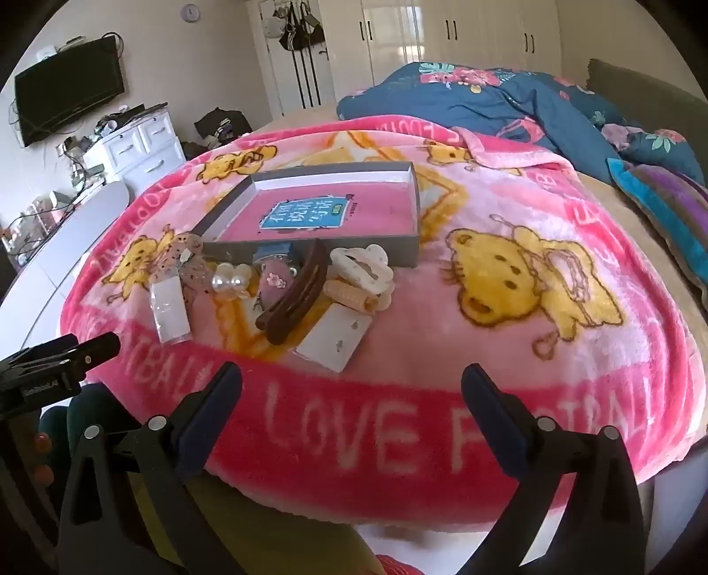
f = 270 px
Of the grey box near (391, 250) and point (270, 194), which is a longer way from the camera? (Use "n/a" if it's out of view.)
point (270, 194)
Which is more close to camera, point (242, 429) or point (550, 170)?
point (242, 429)
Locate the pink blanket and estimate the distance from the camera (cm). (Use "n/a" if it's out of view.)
(443, 345), 21.2 cm
